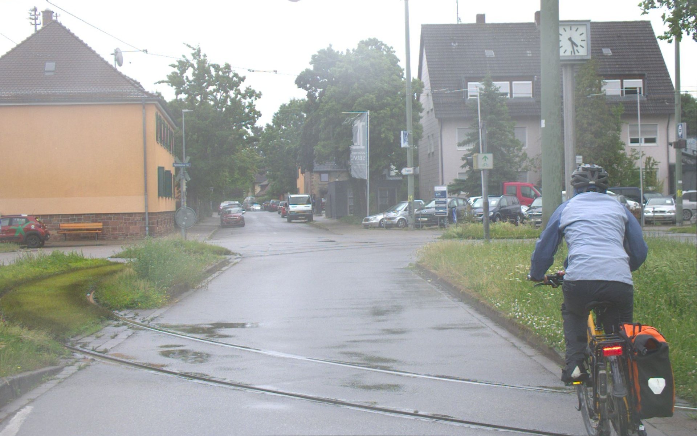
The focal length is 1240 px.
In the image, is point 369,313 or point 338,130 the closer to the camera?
point 369,313

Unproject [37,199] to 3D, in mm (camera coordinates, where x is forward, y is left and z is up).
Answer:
(59859, 14856, 684)

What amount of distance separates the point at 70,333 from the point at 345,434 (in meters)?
6.79

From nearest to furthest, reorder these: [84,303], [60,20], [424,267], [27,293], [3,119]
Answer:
[84,303], [27,293], [424,267], [3,119], [60,20]

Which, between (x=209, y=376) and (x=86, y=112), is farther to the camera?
(x=86, y=112)

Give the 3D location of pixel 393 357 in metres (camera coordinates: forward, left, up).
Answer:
(12.05, -0.46, -1.38)

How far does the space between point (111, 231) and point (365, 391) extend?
170ft

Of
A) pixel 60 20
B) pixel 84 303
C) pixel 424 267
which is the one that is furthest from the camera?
pixel 60 20

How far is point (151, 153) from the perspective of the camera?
6031cm

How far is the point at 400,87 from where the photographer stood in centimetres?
7782

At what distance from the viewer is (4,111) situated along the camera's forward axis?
5971 cm

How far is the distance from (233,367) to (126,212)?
4963 centimetres

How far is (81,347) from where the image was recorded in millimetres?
13397

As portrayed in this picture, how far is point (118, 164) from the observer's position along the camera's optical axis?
60.2m

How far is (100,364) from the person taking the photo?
12072 mm

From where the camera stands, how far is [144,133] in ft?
198

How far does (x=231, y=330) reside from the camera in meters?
15.0

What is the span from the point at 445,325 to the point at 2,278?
38.5ft

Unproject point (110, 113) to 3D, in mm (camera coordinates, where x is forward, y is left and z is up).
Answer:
(60092, 11369, 4823)

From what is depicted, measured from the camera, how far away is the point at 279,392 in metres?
9.99

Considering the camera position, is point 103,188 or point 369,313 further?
point 103,188

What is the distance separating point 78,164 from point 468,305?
44.5m

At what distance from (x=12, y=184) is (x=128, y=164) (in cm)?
558
